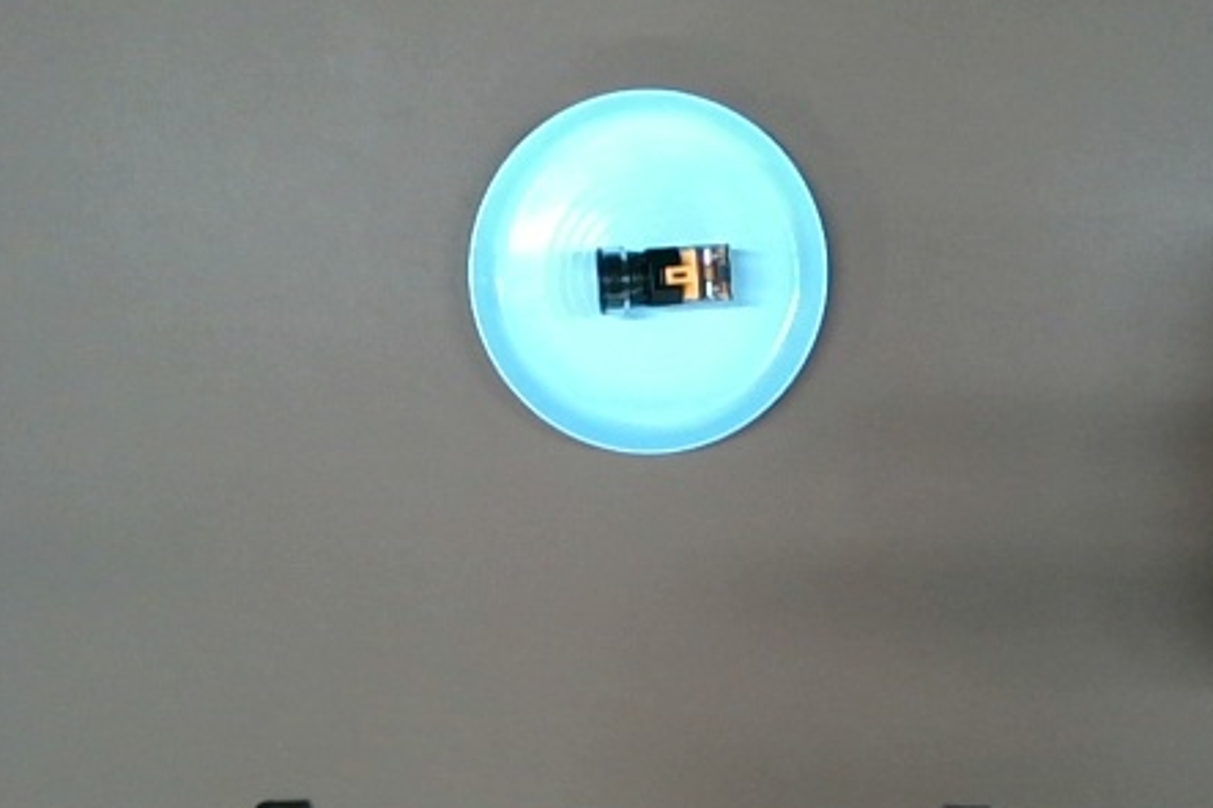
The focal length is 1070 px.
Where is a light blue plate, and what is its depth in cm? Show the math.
Location: (633, 171)
Edges: (647, 91), (647, 453)
Size in pixels = 453 - 91 = 362 px
Real size: about 18.6 cm
Distance = focal length * real size / size in pixels = 1070 * 18.6 / 362 = 55.0 cm
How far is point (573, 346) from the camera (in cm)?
56.9
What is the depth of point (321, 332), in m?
0.57
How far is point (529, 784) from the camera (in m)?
0.61
